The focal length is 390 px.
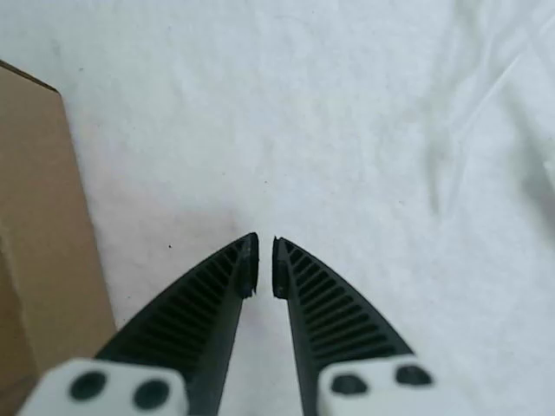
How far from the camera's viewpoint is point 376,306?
15.7 centimetres

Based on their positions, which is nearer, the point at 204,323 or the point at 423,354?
the point at 204,323

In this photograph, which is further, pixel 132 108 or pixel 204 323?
pixel 132 108

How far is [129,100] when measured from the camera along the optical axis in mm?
162

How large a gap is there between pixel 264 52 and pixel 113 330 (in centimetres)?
12.7

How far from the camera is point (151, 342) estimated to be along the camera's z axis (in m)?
0.085

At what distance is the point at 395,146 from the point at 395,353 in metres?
0.096

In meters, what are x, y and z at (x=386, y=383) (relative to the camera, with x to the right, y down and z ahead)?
(0.019, 0.033, 0.074)

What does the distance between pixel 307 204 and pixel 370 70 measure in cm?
6.0

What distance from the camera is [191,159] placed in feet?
0.527

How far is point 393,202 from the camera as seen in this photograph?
158 millimetres

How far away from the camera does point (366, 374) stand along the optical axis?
7.5cm

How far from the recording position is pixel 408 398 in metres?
0.071

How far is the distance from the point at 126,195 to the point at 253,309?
7.0 centimetres

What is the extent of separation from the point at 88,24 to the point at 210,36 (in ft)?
0.170

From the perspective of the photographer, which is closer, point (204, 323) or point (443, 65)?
point (204, 323)

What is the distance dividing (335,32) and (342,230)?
8.1 centimetres

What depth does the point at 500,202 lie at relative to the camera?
0.156 m

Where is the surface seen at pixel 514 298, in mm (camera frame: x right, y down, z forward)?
(91, 36, 156)

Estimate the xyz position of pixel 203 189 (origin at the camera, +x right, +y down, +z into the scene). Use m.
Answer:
(-0.034, -0.008, 0.160)

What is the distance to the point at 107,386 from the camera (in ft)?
0.229
